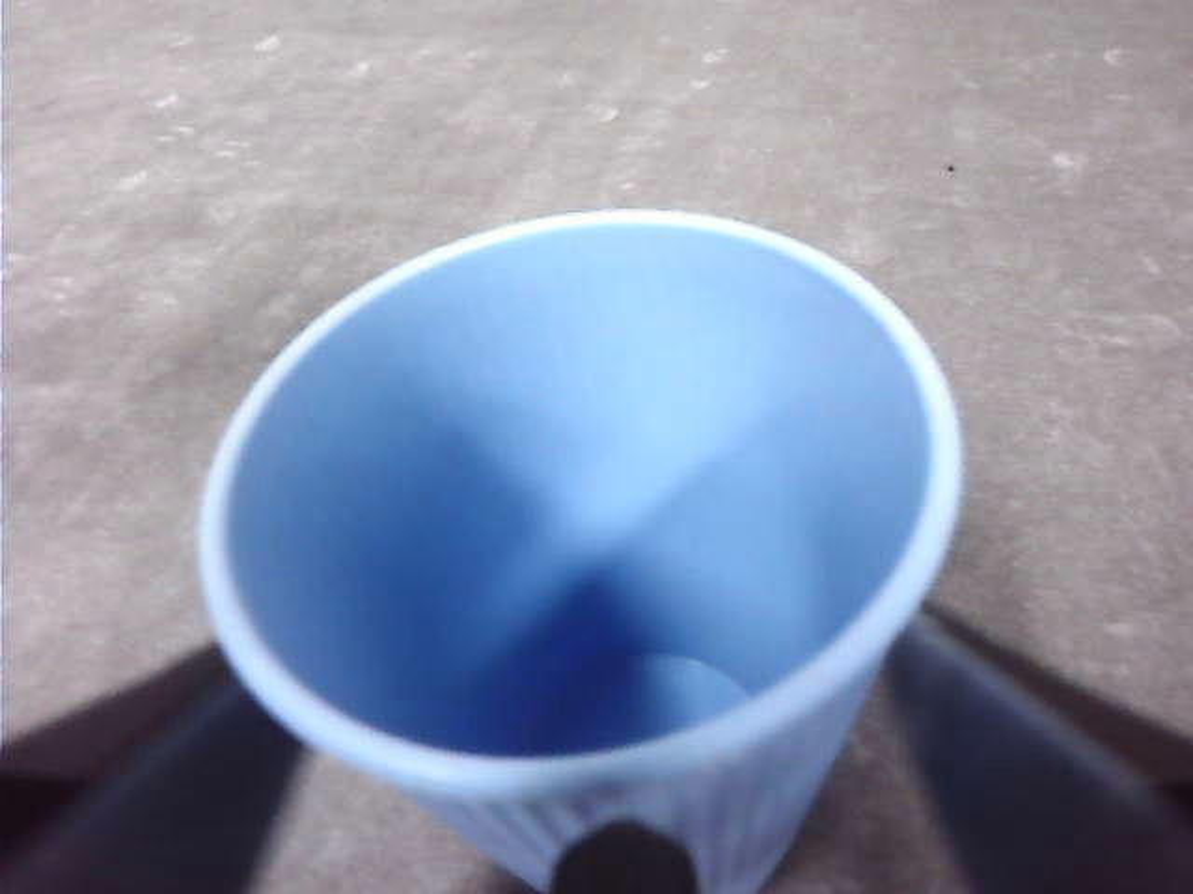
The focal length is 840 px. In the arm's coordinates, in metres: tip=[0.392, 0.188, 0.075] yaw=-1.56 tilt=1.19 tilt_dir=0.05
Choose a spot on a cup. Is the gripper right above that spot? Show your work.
Cup: at (578, 503)
Where the gripper would land: (630, 750)
Gap right in the image ≈ -0.006 m
Gap up in the image ≈ 0.020 m
Image right, in the arm's axes = (cos(yaw), sin(yaw)) = (cos(-1.56), sin(-1.56)) = (0.011, -1.000)
Image up, in the arm's axes = (-sin(yaw), cos(yaw)) = (1.000, 0.011)
Move = gap right * image right + gap up * image up = -0.006 * (0.011, -1.000) + 0.020 * (1.000, 0.011) = (0.020, 0.006) m
Target = tip + move = (0.392, 0.188) + (0.020, 0.006) = (0.412, 0.194) m
Length of the move = sqrt(0.020^2 + 0.006^2) = 0.021 m
Lined up (within 0.02 m)? 0.021 >= 0.02, so no
